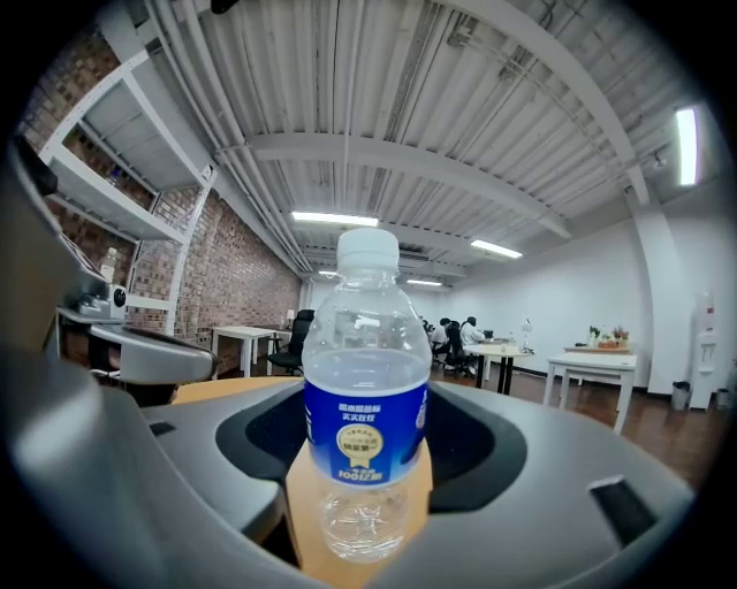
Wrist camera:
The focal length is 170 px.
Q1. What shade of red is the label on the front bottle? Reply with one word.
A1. Blue

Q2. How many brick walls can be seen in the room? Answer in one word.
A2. One

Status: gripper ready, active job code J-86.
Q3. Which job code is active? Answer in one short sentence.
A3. The active job code is J-86.

Q4. Nearer to camera: the surface at [518, 362], or the bottle near [365, 403]?
A4. The bottle near [365, 403] is closer to the camera.

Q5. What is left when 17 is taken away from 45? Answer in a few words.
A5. 28 is left

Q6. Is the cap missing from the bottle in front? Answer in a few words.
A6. No, it's on.

